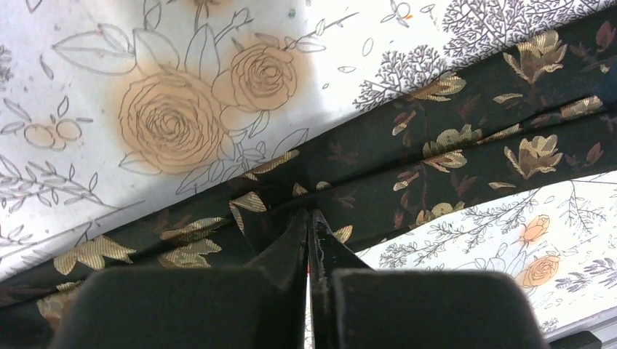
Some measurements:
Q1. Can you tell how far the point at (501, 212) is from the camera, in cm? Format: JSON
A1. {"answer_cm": 18.3}

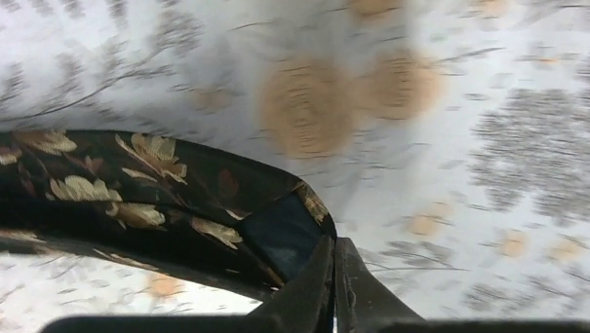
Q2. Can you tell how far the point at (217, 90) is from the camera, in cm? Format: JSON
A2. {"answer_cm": 19.0}

